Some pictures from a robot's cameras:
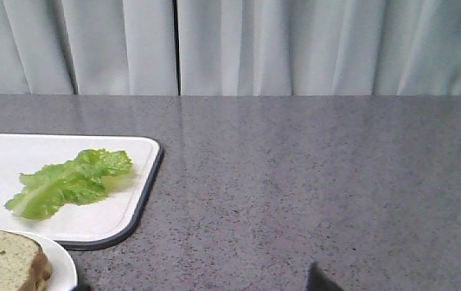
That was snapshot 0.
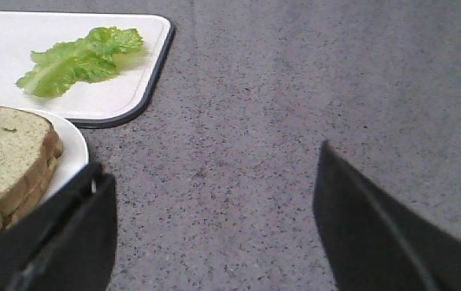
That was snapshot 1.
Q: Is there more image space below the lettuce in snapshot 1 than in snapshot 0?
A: yes
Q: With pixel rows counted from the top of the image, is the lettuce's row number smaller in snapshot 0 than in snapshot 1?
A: no
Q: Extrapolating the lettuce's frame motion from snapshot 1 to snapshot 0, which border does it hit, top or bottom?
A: bottom
